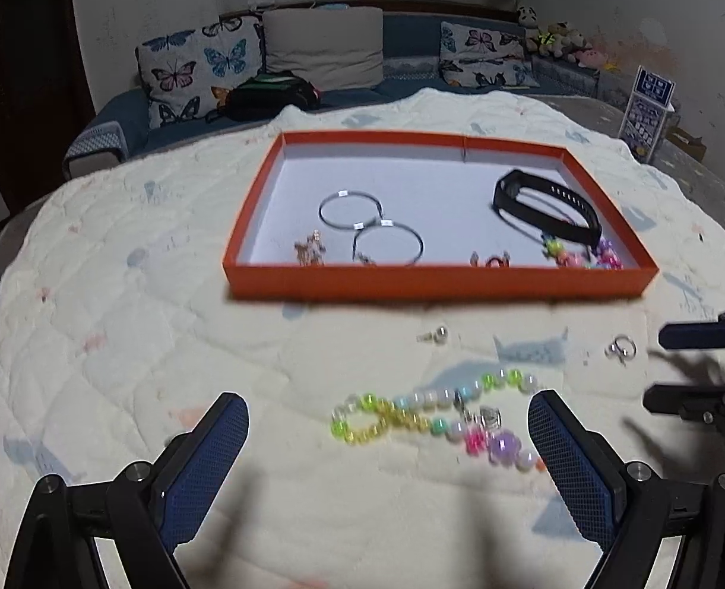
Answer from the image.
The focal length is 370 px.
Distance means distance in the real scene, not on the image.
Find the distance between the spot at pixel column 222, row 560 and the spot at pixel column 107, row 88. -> 216.0 cm
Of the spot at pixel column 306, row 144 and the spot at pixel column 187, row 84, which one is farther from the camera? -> the spot at pixel column 187, row 84
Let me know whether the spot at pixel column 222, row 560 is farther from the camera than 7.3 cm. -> yes
